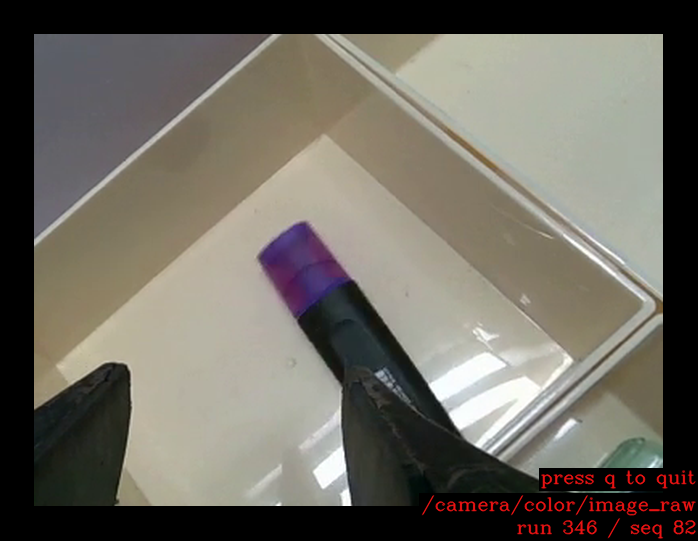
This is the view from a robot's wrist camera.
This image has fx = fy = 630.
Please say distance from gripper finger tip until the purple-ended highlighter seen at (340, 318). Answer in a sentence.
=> From the end effector fingertips to the purple-ended highlighter seen at (340, 318) it is 0.094 m.
